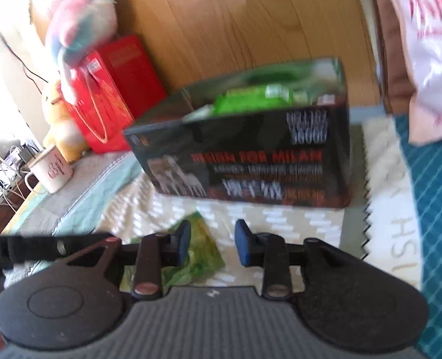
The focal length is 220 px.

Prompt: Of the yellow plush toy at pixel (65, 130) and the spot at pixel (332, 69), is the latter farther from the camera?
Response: no

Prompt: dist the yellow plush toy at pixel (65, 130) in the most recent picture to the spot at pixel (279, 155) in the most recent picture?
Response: approx 525 millimetres

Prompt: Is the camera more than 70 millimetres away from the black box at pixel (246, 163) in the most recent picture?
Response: yes

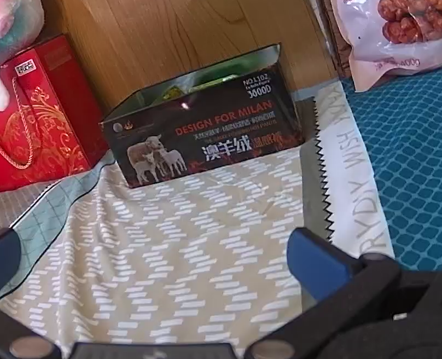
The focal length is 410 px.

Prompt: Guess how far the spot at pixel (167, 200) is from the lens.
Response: The camera is 403 millimetres from the spot at pixel (167, 200).

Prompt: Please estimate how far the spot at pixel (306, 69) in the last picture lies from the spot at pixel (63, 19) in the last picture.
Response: My estimate is 388 millimetres.

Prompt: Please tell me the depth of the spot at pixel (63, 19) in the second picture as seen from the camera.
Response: I'd say 580 millimetres.

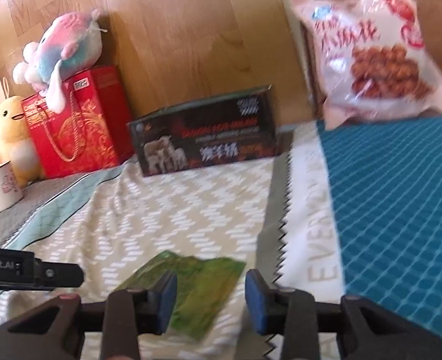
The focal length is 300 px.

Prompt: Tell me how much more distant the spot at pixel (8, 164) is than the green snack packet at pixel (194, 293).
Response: by 337 millimetres

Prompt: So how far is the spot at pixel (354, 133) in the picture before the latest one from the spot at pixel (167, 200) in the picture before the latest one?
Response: Straight line: 193 millimetres.

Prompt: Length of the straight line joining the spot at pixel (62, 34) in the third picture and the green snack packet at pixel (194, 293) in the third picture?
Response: I get 528 millimetres.

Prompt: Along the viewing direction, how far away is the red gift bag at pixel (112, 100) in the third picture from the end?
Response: 330 millimetres from the camera.

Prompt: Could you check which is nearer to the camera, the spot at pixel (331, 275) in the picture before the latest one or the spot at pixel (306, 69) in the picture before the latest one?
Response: The spot at pixel (331, 275) in the picture before the latest one is in front.

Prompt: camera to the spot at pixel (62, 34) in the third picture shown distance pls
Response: Maybe 469 millimetres.

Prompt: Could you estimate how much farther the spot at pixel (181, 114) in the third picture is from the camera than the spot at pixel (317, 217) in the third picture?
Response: Around 171 millimetres deeper.

